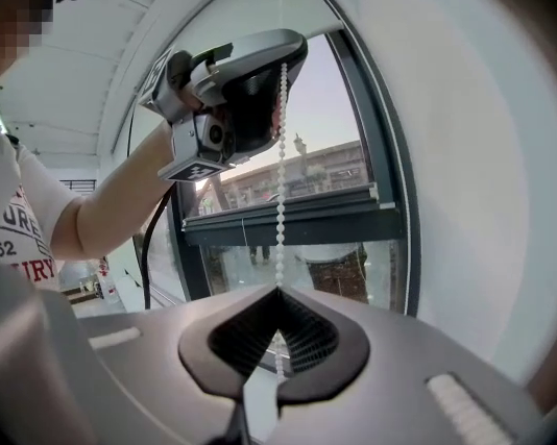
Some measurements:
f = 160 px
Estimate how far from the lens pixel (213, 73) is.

Approx. 95 mm

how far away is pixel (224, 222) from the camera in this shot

Approx. 553 mm

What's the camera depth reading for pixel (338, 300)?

Approx. 83 mm

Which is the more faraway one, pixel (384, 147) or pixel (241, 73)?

Pixel (384, 147)

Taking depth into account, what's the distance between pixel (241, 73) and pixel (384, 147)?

Approx. 315 mm

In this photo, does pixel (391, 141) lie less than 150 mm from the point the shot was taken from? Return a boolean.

False

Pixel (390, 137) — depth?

Approx. 252 mm

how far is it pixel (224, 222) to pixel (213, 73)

Approx. 494 mm

